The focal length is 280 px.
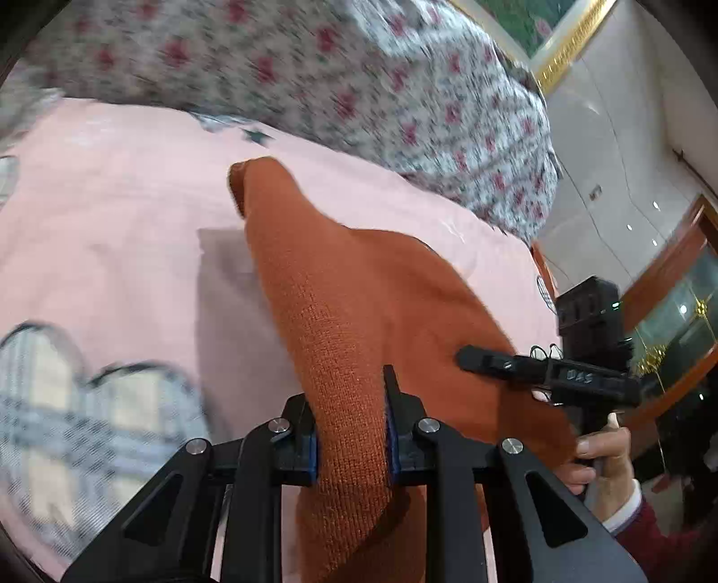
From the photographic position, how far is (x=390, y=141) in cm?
43.2

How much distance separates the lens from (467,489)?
5.5 cm

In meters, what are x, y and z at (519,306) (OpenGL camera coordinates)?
(0.310, -0.010, -0.449)

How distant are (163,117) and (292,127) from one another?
20.5 cm

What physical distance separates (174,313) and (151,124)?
0.900 feet

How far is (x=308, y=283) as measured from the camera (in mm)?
106

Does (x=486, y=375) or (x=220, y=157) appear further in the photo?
(x=220, y=157)

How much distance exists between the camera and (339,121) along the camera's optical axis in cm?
37.7

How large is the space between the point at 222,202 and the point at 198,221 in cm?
3.8

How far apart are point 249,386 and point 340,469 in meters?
0.128

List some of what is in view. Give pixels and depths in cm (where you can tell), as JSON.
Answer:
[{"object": "floral quilt", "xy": [314, 67], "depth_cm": 29.1}, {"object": "pink sheet", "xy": [112, 233]}]

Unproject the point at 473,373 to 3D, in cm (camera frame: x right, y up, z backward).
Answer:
(8.7, -5.2, -18.2)

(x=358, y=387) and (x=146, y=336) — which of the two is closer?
(x=358, y=387)

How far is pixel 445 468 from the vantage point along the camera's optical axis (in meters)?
0.064

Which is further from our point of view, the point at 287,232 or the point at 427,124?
the point at 427,124

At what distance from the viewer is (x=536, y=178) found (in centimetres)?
59.4

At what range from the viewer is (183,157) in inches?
9.40

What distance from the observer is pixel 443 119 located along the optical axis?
424 mm
